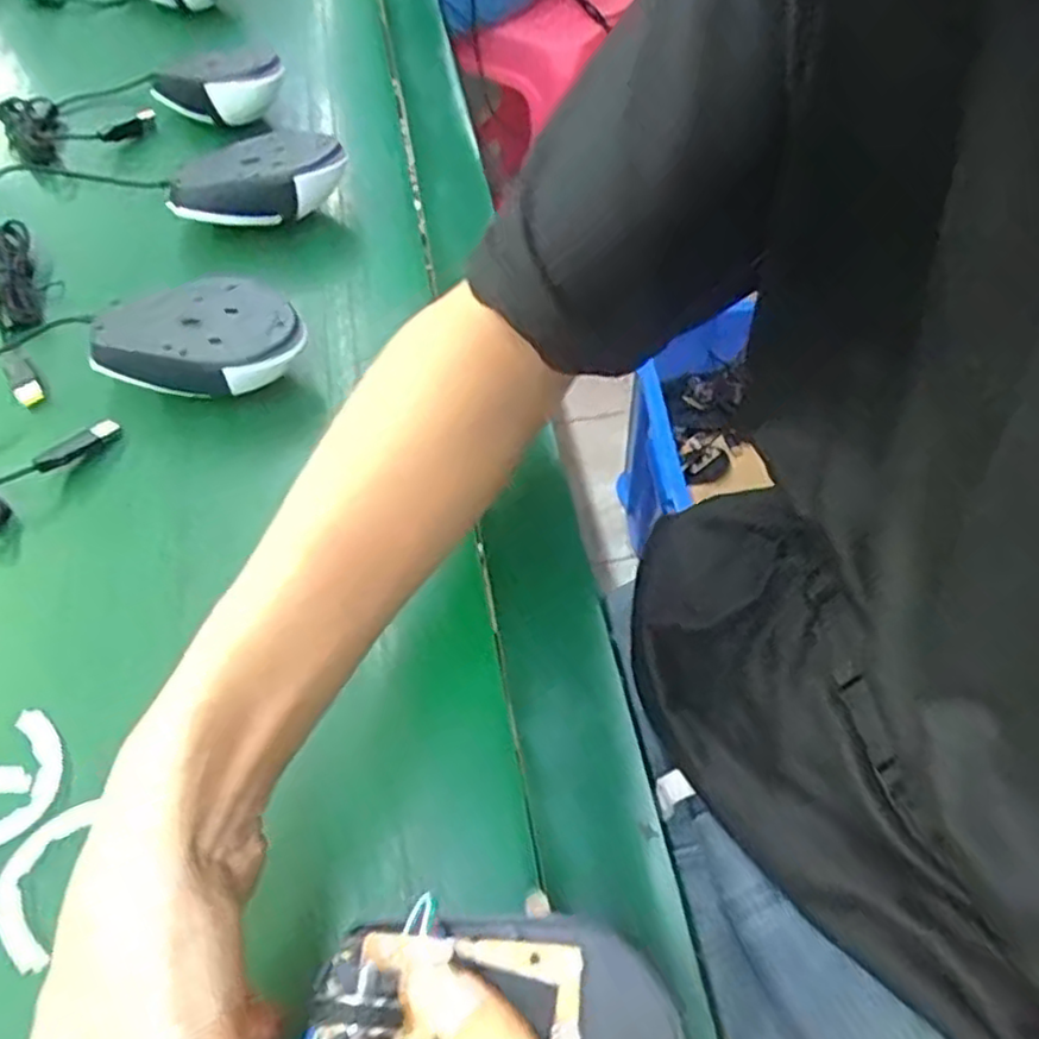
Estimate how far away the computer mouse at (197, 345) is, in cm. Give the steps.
Edge pixels: (89, 336), (306, 336)
Real size ~ 12.5 cm
Apparent size = 306 - 89 = 217 px
Focal length ~ 820 px
Depth = focal length * real size / apparent size = 820 * 12.5 / 217 = 47.2 cm
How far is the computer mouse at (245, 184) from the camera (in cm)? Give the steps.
Edge pixels: (171, 180), (341, 180)
Real size ~ 11.6 cm
Apparent size = 341 - 171 = 170 px
Depth = focal length * real size / apparent size = 820 * 11.6 / 170 = 56.0 cm
